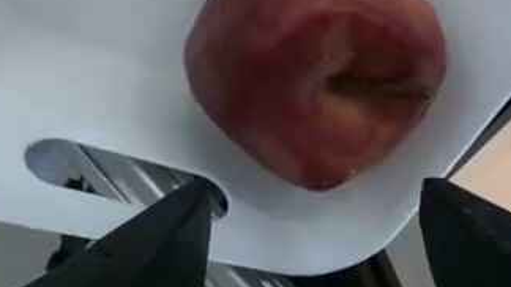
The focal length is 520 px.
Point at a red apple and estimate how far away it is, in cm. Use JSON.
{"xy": [316, 54], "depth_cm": 12.0}
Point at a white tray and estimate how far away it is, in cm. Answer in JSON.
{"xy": [14, 11], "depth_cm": 17.0}
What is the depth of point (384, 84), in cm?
13.1
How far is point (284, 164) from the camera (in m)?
0.134
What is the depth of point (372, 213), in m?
0.154
